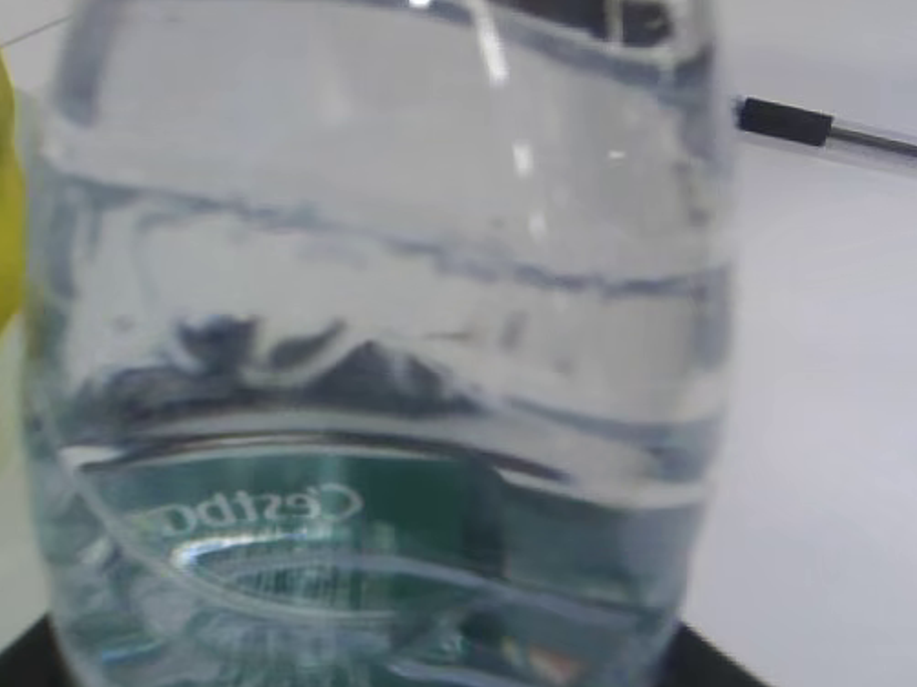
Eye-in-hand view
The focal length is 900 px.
What's the camera's distance to the bottle near column 373, row 422? Roughly is fine. Tell me briefly. The camera is separated from the bottle near column 373, row 422 by 20 cm.
